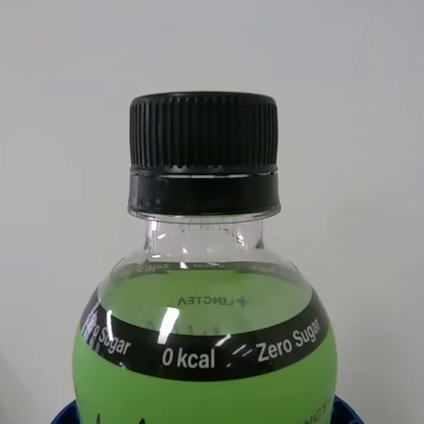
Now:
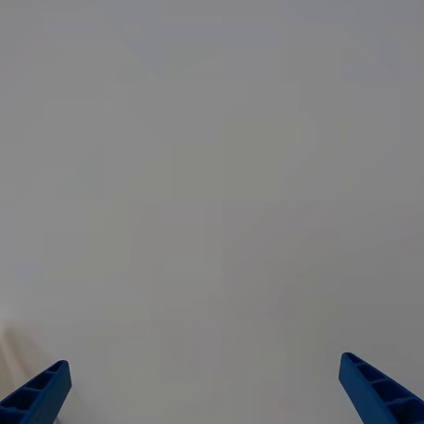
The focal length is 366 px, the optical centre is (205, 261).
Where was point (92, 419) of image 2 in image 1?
[25, 401]
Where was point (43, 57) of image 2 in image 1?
out of view
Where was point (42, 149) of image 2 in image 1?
out of view
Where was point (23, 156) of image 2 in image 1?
out of view
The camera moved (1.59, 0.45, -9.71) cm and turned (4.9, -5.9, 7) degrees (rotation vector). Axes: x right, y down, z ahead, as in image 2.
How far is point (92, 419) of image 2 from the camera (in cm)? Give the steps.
Match in image 1: (25, 401)
Lens distortion: small
Corrected for the turn = (25, 401) rotated by (-4.9, 5.9, -7) degrees = (84, 450)
Disparity in y = 450 - 419 = 31 px
Pixels from centre = 450 - 261 = 189 px
Depth = (focal length * move down - pixels from centre * move ahead) / disparity = (366 * 0.45 - 189 * (-9.71)) / 31 = (164.7 - (-1835.19)) / 31 = 1999.89 / 31 = 64.5 cm
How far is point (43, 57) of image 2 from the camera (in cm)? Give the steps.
Match in image 1: out of view, so can't triangulate
Estimated depth: about 40.5 cm
